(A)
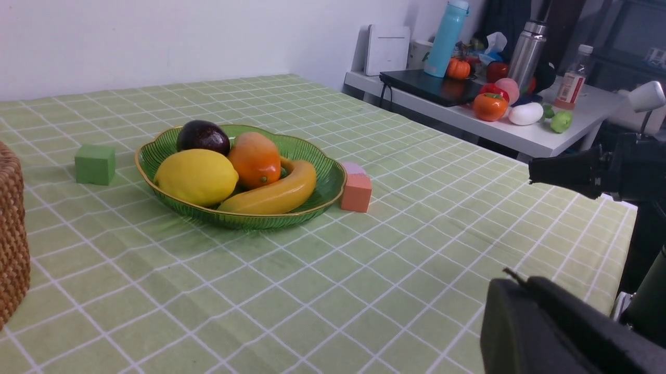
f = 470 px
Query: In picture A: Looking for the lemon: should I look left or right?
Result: Left
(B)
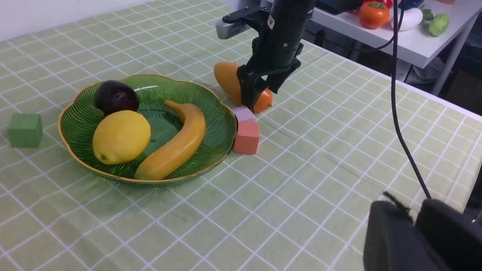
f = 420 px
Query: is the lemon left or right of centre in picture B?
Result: Left
